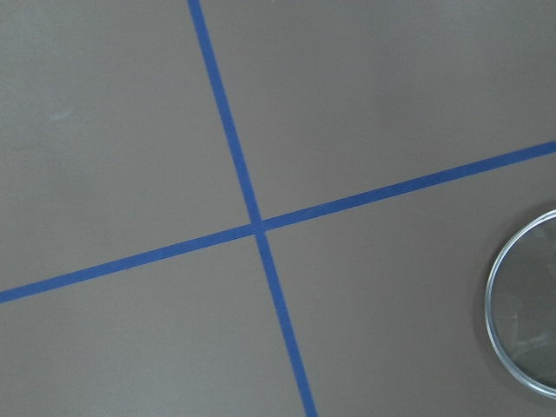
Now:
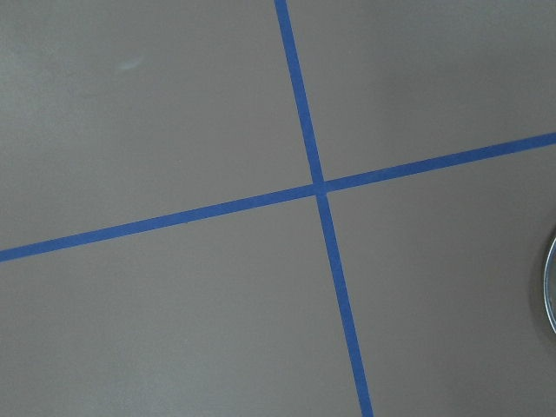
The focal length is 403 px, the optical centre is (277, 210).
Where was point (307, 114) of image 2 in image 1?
[241, 154]
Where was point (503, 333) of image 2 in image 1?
[449, 360]
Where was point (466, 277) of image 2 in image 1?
[408, 307]
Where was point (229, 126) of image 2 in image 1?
[164, 171]
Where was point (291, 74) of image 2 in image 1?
[222, 115]
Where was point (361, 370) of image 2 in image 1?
[311, 405]
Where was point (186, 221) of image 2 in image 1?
[127, 268]
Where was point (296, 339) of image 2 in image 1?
[245, 378]
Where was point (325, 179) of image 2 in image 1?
[262, 218]
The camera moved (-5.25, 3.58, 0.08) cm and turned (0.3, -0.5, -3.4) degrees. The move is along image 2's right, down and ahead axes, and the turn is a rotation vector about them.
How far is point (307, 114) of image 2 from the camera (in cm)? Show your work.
Match in image 1: (241, 154)
Lens distortion: small
Corrected for the turn = (241, 154) rotated by (-0.3, 0.5, 3.4) degrees = (248, 154)
Shift in x = 248 − 307 = -59 px
Pixels from centre = 248 − 277 = -29 px
Depth = (focal length × move right − pixels from centre × move ahead) ÷ shift = (403 × (-5.25) − (-29) × 0.08) ÷ (-59) = (-2115.75 − (-2.32)) ÷ (-59) = -2113.43 ÷ (-59) = 35.8 cm
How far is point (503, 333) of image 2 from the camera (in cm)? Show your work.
Match in image 1: (449, 360)
Lens distortion: small
Corrected for the turn = (449, 360) rotated by (-0.3, 0.5, 3.4) degrees = (444, 373)
Shift in x = 444 − 503 = -59 px
Pixels from centre = 444 − 277 = 167 px
Depth = (focal length × move right − pixels from centre × move ahead) ÷ shift = (403 × (-5.25) − 167 × 0.08) ÷ (-59) = (-2115.75 − 13.36) ÷ (-59) = -2129.11 ÷ (-59) = 36.1 cm
